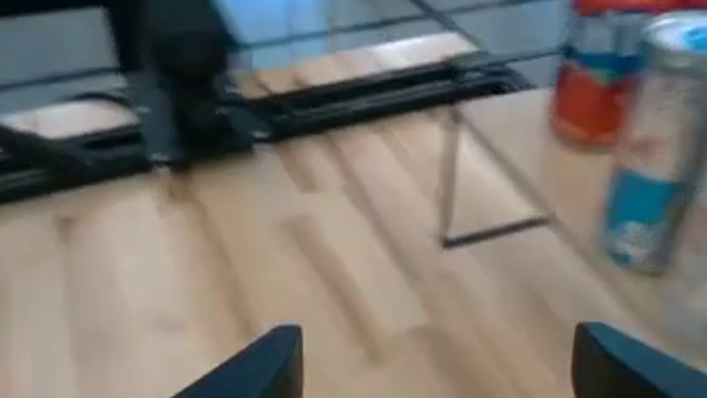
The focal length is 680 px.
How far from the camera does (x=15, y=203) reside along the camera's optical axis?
690mm

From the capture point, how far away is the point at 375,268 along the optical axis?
607mm

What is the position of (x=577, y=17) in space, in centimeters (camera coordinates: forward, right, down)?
(44.1, 14.5, -11.6)

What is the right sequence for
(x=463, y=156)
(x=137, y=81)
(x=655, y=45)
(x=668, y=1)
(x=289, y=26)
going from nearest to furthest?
1. (x=655, y=45)
2. (x=668, y=1)
3. (x=463, y=156)
4. (x=137, y=81)
5. (x=289, y=26)

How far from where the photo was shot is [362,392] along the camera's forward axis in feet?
1.641

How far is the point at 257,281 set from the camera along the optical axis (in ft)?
1.958

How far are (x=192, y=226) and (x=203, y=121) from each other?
130mm

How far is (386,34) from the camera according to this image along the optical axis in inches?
119.46

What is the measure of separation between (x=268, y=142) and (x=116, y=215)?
17.4cm

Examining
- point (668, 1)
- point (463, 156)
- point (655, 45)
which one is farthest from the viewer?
point (463, 156)

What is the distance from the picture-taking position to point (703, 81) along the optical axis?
31.6 cm

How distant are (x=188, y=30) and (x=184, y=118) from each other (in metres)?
0.104

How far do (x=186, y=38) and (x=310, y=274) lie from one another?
254 millimetres

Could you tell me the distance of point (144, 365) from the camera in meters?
0.524

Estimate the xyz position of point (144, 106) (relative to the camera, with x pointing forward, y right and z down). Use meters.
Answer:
(0.791, -0.236, -0.104)

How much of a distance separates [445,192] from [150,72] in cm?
32.2

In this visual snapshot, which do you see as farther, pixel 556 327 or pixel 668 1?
pixel 556 327

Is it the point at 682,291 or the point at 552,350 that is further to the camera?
the point at 552,350

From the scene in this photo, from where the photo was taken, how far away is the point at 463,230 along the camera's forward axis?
649 mm

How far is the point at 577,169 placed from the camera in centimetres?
47.0

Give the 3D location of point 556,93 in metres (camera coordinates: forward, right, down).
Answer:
(0.480, 0.143, -0.074)

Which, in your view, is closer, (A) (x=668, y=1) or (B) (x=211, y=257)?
(A) (x=668, y=1)

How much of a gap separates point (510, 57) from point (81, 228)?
90.28 inches
